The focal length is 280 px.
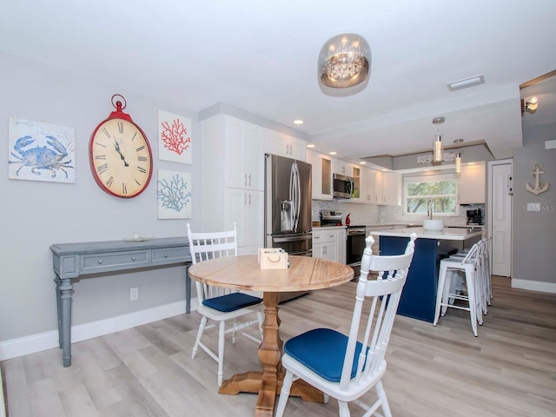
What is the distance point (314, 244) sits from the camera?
427 centimetres

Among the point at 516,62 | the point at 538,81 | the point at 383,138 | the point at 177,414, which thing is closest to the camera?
the point at 177,414

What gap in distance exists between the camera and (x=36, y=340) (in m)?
2.23

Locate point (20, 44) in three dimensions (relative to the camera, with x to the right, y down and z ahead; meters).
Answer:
(-1.90, -1.21, 2.04)

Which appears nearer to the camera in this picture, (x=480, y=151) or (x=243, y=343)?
(x=243, y=343)

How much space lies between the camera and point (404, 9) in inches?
65.3

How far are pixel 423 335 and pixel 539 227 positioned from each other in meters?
3.36

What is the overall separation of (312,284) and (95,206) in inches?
88.8

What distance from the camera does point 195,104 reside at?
3133 mm

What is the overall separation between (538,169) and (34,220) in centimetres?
643

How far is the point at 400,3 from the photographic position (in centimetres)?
162

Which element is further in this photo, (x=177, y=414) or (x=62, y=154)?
(x=62, y=154)

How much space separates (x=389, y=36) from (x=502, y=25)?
27.2 inches

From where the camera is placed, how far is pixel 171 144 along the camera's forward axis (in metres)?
3.08

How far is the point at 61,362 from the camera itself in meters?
2.08

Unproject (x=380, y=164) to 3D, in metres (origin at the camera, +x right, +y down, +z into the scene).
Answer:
(2.28, -0.98, 6.18)

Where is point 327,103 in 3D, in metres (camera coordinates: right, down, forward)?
(0.54, -1.15, 3.04)

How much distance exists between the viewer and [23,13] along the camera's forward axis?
1.73 m

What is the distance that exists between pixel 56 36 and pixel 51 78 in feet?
1.74

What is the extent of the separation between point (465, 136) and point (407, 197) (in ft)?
11.4

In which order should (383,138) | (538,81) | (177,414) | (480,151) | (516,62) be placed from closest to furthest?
1. (177,414)
2. (516,62)
3. (538,81)
4. (383,138)
5. (480,151)

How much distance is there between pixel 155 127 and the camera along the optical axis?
2969 mm

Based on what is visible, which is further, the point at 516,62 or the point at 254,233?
the point at 254,233
